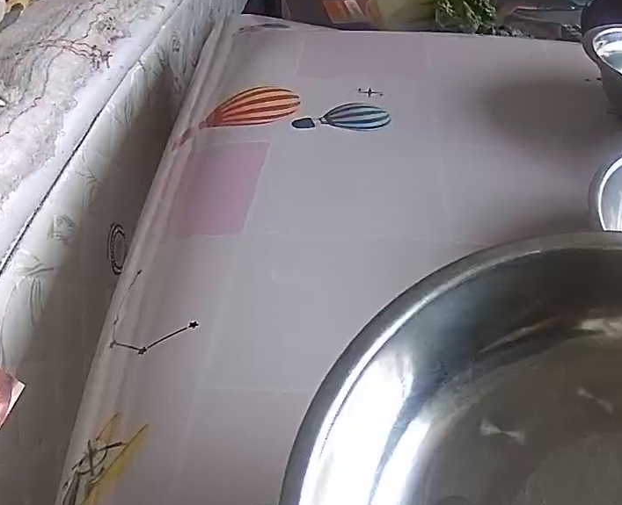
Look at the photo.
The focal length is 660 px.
* **pixel (362,167) ↔ pixel (201,65) distance (meters):** 0.282
* **estimated depth of pixel (201,367) (meters):** 0.268
* **deeper of pixel (157,81) and pixel (34,472):** pixel (157,81)
* **estimated depth of pixel (362,167) (meters):** 0.385
